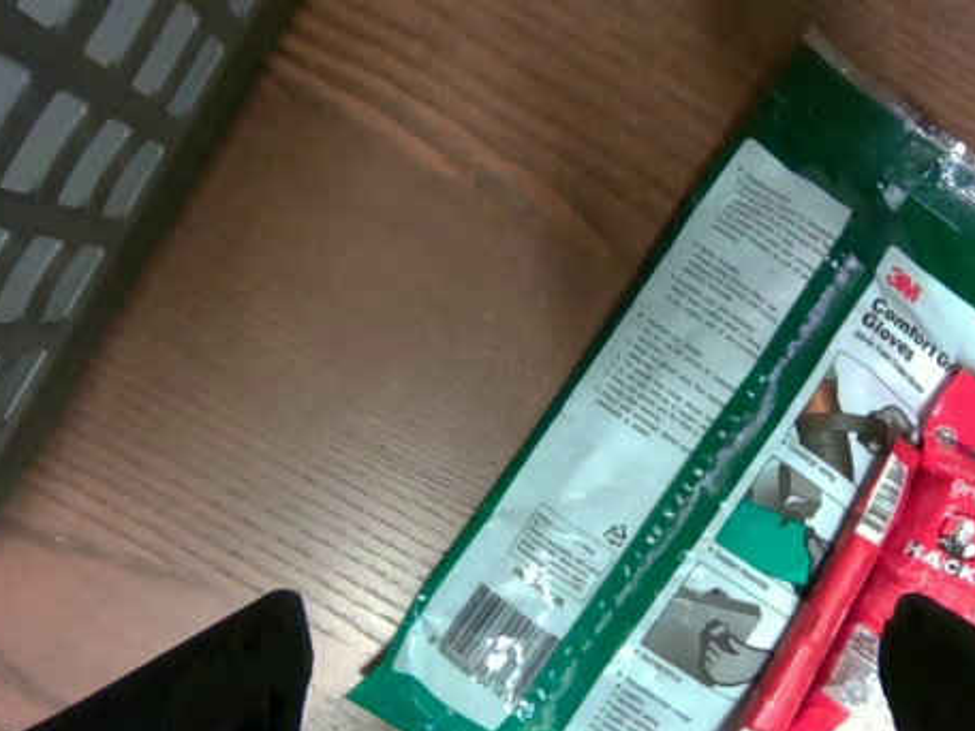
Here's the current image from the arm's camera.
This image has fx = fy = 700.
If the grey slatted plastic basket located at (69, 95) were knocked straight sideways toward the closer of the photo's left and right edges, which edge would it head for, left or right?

Left.

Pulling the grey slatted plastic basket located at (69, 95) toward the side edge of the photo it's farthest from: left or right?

Right.

